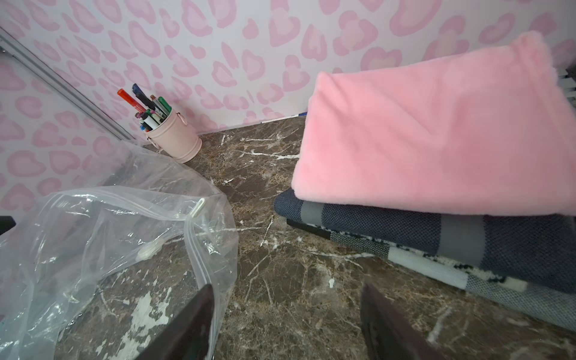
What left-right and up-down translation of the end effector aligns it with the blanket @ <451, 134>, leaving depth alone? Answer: Right 16 centimeters, up 4 centimeters.
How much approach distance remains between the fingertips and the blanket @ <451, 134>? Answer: 13 centimeters.
